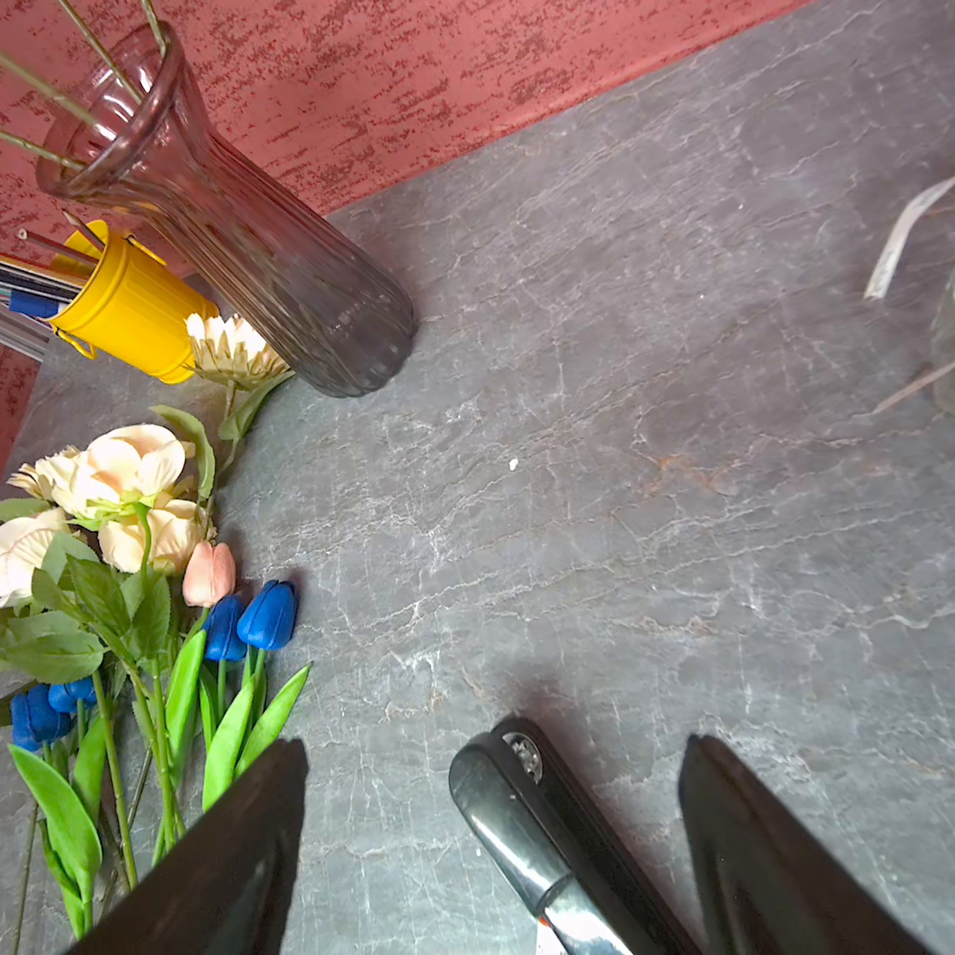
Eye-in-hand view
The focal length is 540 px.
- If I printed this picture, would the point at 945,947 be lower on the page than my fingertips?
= yes
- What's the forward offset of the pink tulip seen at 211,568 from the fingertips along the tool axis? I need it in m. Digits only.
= 0.261
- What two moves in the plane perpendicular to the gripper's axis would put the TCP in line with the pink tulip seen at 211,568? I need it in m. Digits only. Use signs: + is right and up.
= -0.206, -0.153
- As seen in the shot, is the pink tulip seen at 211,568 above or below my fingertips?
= above
